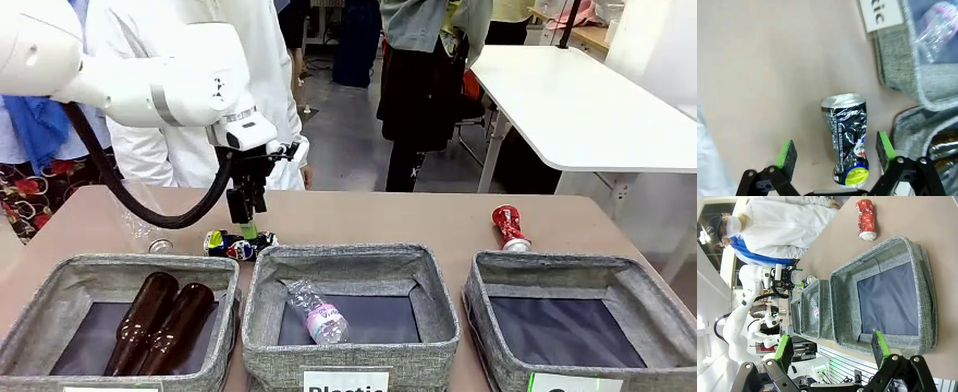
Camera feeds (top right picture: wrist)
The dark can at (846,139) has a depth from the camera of 170 mm.
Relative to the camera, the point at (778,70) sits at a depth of 194 mm.
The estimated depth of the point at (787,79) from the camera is 198 mm.
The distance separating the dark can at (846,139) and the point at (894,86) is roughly 90 mm.
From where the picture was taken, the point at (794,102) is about 206 mm away.
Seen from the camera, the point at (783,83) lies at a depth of 199 mm.
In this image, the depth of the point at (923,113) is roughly 202 mm.
